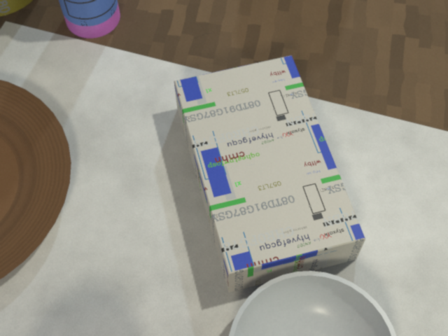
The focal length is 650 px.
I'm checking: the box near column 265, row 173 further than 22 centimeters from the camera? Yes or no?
yes
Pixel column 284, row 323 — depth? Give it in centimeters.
42.7 centimeters
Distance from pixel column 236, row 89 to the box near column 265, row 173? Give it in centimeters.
7.5 centimeters
